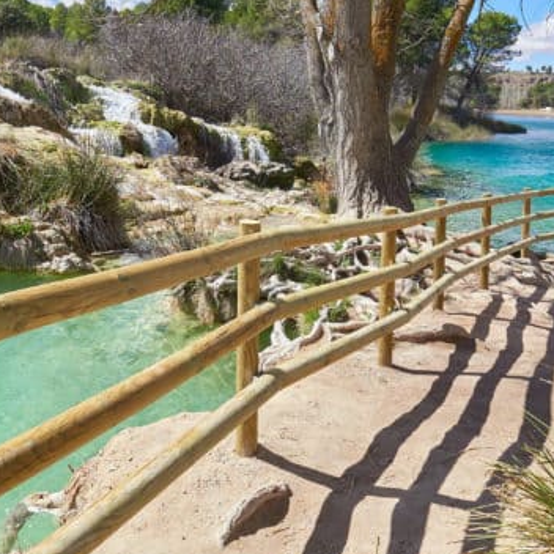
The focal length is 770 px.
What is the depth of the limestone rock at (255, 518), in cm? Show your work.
Endpoints: (220, 531), (291, 499)
True size ~ 33.9 cm
Size in the image = sqrt((291 - 220)**2 + (531 - 499)**2) = 78 px
Depth = focal length * true size / size in the image = 770 * 33.9 / 78 = 334.7 cm
